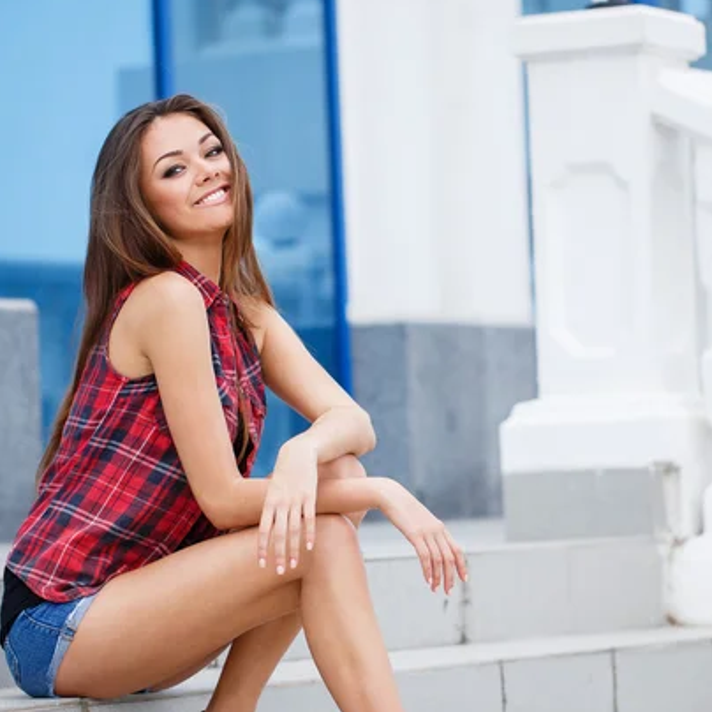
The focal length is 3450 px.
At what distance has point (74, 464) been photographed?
20.2 ft

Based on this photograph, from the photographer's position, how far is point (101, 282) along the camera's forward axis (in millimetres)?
6257

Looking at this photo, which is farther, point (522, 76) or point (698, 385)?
point (522, 76)

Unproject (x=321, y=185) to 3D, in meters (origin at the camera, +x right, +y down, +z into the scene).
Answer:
(-0.13, -0.63, 12.69)

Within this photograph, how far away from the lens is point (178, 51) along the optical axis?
11.9 metres

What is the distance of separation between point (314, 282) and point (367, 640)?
6.99 m

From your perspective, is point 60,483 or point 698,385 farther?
point 698,385

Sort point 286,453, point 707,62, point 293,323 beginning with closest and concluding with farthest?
point 286,453, point 293,323, point 707,62

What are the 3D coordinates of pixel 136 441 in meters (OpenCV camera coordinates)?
(-0.39, 0.15, 6.08)

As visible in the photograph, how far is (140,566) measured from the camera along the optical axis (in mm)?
6108

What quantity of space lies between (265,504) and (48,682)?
581 mm

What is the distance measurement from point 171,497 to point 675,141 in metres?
3.32

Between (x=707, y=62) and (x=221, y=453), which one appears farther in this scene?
(x=707, y=62)

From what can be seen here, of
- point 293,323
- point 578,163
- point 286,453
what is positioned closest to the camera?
point 286,453

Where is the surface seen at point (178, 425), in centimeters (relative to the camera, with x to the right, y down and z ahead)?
(-30, 12, 593)

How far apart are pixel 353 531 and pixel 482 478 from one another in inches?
274

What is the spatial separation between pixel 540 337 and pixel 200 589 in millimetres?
3389

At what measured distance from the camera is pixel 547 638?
8198 mm

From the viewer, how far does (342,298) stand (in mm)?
12684

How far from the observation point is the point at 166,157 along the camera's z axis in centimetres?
625

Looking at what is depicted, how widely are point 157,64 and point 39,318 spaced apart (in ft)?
4.21

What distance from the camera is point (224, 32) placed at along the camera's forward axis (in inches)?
483

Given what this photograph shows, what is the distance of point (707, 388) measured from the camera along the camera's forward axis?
348 inches
